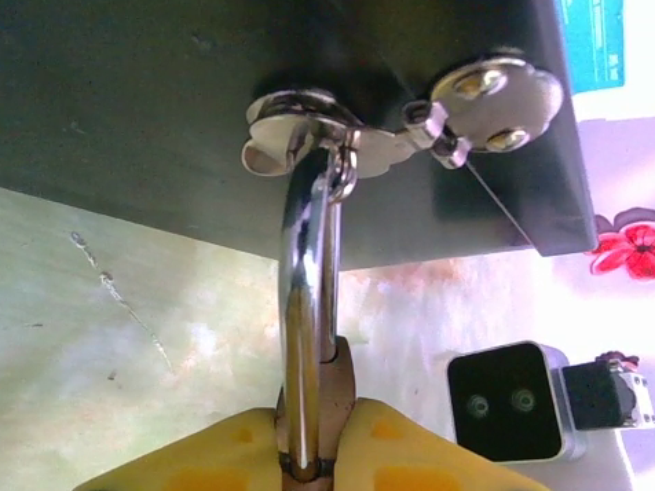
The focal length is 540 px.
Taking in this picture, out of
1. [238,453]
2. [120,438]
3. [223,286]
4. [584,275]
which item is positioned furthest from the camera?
[584,275]

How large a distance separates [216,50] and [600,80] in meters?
0.415

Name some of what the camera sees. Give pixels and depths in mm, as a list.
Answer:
- shackle (304, 277): 68 mm
- hasp (322, 132): 69 mm

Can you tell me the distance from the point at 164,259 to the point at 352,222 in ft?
0.154

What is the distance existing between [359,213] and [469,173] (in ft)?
0.097

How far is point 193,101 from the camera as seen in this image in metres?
0.068

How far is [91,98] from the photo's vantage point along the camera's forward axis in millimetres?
67

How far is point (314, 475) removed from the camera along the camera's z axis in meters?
0.078

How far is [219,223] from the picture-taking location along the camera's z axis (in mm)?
124

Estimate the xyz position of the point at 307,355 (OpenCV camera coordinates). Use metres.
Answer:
(-0.003, 0.014, 0.071)

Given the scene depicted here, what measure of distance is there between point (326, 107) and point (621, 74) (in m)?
0.400

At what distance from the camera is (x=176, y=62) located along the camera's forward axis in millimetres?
60

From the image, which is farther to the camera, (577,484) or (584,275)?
(584,275)

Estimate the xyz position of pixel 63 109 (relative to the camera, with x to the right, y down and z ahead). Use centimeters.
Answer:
(-3.5, -1.8, 6.9)

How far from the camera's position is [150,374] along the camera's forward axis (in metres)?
0.125

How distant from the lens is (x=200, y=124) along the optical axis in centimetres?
7.4

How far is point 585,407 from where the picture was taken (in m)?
0.196

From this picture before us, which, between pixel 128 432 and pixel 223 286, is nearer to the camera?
pixel 128 432
